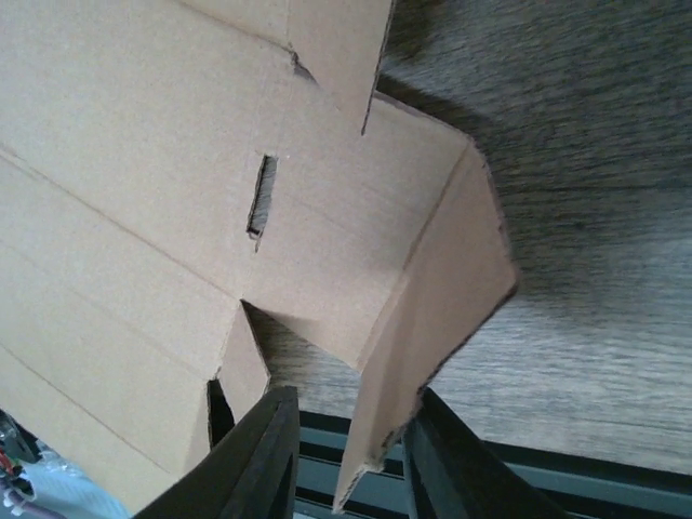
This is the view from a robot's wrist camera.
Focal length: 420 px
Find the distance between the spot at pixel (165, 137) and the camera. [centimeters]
I'd say 14.6 centimeters.
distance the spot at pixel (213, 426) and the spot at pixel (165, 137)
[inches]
roughly 5.4 inches
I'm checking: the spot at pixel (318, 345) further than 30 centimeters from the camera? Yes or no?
No.
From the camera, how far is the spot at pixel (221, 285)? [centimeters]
16.5 centimeters, roughly.
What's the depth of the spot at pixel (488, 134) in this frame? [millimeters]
103 millimeters, roughly.
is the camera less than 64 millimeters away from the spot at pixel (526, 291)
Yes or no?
No.
